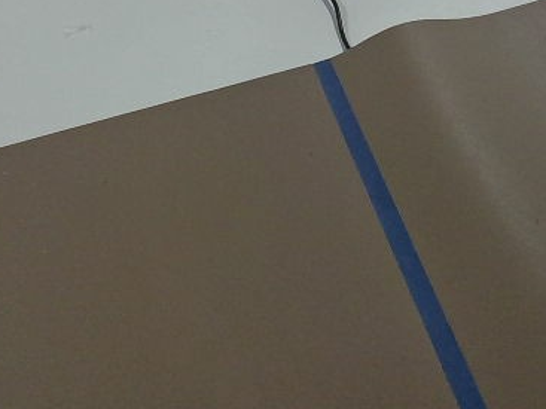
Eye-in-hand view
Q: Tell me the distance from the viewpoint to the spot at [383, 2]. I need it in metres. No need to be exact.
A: I'd estimate 0.56 metres.
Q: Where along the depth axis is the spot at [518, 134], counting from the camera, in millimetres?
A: It's about 347 millimetres away.
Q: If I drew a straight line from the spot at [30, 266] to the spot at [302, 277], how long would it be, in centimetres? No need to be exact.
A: I get 13 centimetres.
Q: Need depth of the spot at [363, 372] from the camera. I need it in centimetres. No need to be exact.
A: It's about 30 centimetres away.
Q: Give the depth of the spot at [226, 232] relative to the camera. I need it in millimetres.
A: It's roughly 339 millimetres from the lens.
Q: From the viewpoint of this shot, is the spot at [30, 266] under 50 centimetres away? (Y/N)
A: Y
